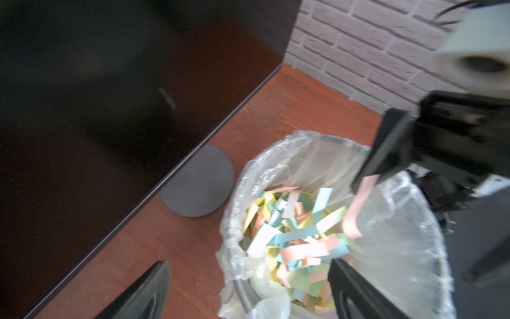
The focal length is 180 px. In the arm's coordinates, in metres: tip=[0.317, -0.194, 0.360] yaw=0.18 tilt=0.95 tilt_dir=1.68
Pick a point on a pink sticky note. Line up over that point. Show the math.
Pink sticky note: pixel (294, 253)
Where the gripper would land: (243, 262)
Gap right in the picture ≈ 0.079 m
Gap up in the picture ≈ 0.010 m
Picture right, in the arm's axes = (cos(yaw), sin(yaw)) = (cos(0.18), sin(0.18)) = (0.984, 0.179)
Picture up, in the arm's axes = (-sin(yaw), cos(yaw)) = (-0.179, 0.984)
Move = gap right * picture right + gap up * picture up = 0.079 * (0.984, 0.179) + 0.010 * (-0.179, 0.984) = (0.076, 0.024) m
New position = tip + move = (0.317, -0.194) + (0.076, 0.024) = (0.393, -0.170) m
Length of the move = sqrt(0.076^2 + 0.024^2) = 0.080 m
Lined up to begin with (within 0.02 m)? 0.080 >= 0.02, so no
